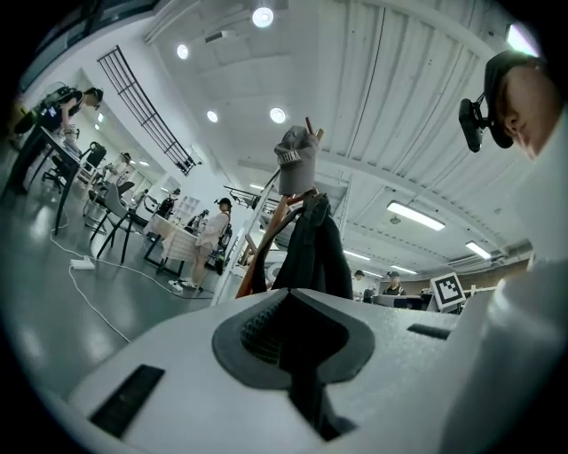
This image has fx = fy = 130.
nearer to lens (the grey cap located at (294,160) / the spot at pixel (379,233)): the grey cap located at (294,160)
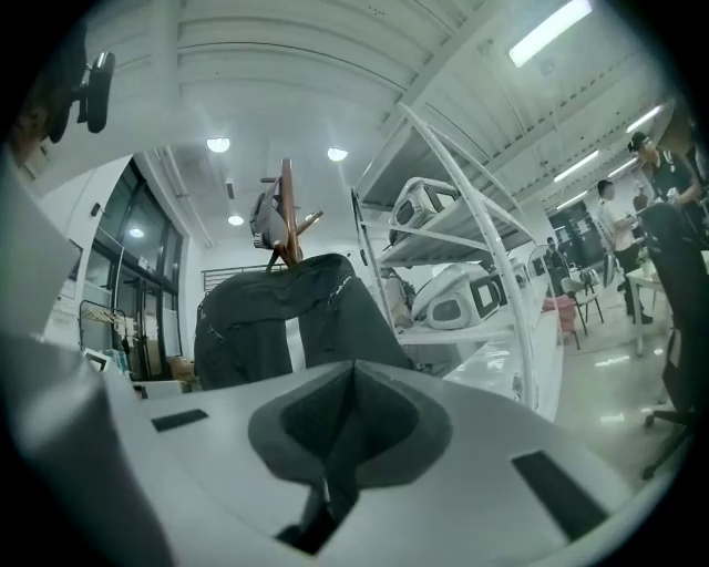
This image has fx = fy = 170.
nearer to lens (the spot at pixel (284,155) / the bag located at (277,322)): the bag located at (277,322)
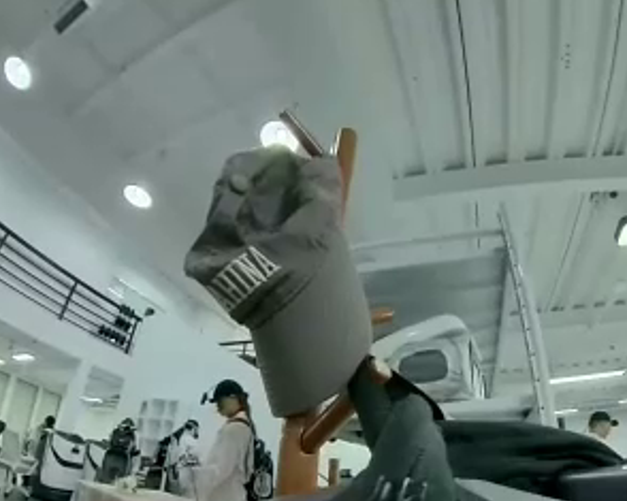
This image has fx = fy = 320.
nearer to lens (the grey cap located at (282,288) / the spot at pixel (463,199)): the grey cap located at (282,288)
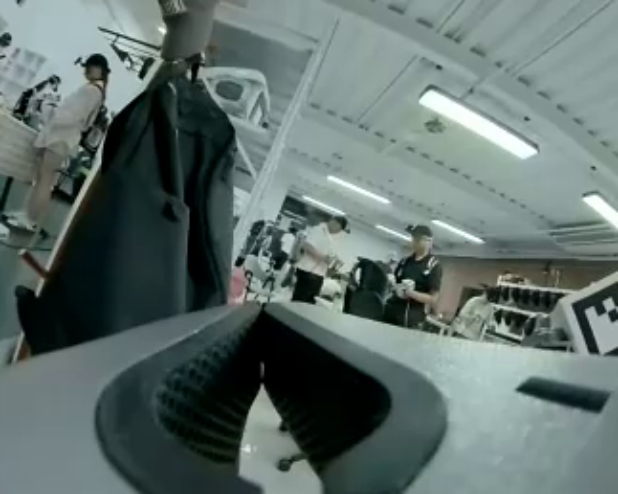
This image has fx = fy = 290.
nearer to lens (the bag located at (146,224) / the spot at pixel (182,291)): the bag located at (146,224)
